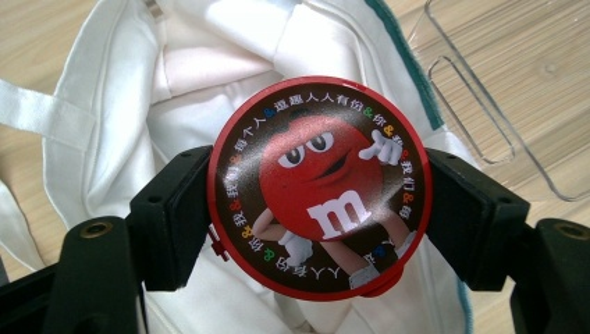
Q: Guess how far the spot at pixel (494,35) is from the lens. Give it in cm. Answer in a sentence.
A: The distance from the camera to the spot at pixel (494,35) is 28.5 cm.
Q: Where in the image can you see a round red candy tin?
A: (320,187)
